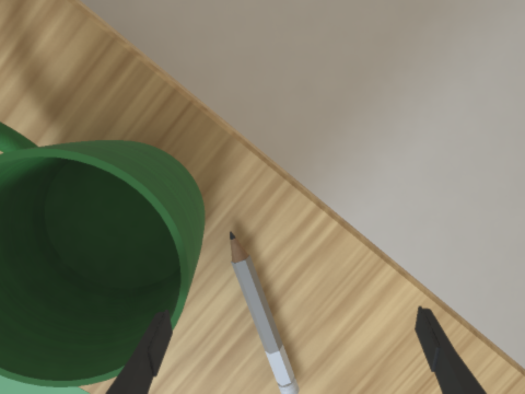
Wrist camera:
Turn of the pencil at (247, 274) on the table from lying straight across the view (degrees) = 71
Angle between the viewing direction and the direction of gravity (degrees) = 12
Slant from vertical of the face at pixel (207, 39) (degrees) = 90
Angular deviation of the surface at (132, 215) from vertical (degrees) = 90
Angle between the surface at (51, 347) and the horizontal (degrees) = 90
